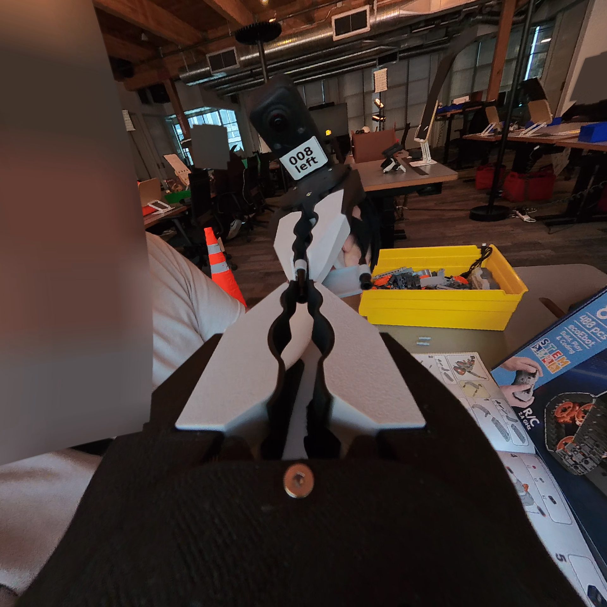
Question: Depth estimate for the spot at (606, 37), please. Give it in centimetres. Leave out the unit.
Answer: 454.4

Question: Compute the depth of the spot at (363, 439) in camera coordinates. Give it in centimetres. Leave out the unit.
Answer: 6.0

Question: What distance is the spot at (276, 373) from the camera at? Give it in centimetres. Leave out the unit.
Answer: 7.8

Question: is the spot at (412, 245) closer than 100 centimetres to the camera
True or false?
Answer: False.

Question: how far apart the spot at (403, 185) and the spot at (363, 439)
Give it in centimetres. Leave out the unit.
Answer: 174.2

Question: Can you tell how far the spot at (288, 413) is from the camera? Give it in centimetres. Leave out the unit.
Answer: 42.0

